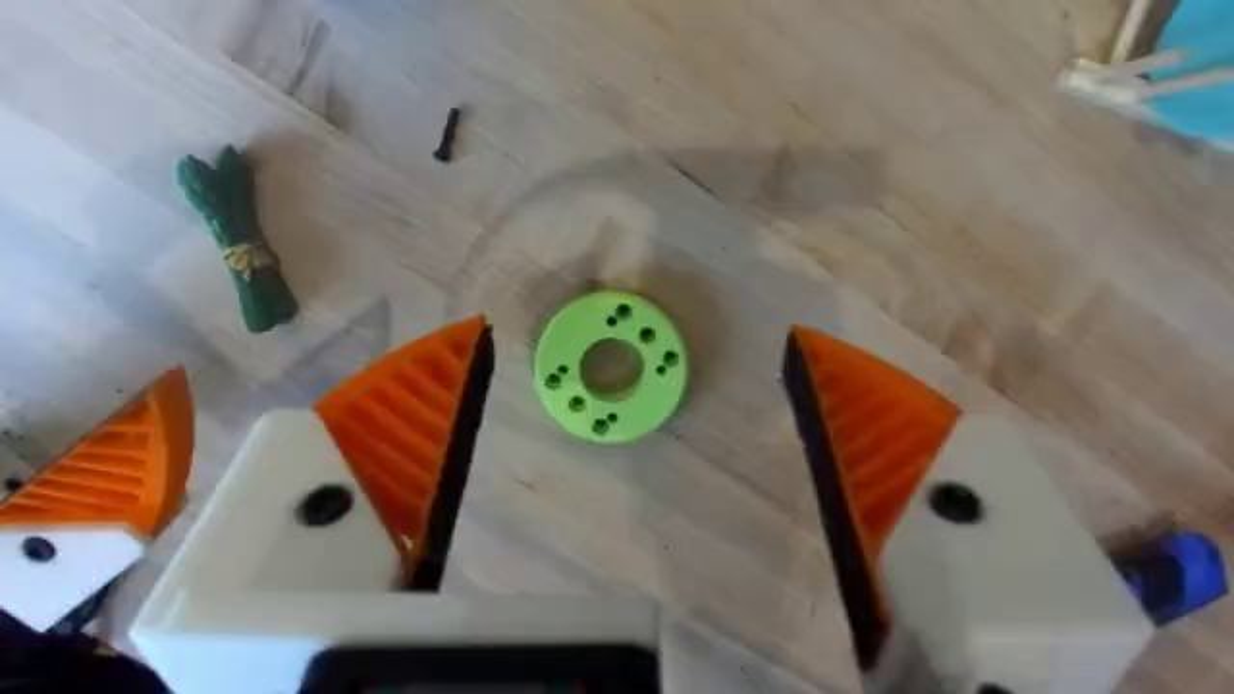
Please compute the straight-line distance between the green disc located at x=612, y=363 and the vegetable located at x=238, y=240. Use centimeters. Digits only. 21.8
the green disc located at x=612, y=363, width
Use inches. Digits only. 3.4
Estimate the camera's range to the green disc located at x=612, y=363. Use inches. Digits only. 16.5
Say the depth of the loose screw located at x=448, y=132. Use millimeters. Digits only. 397
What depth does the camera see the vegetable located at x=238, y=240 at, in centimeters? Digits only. 38.7
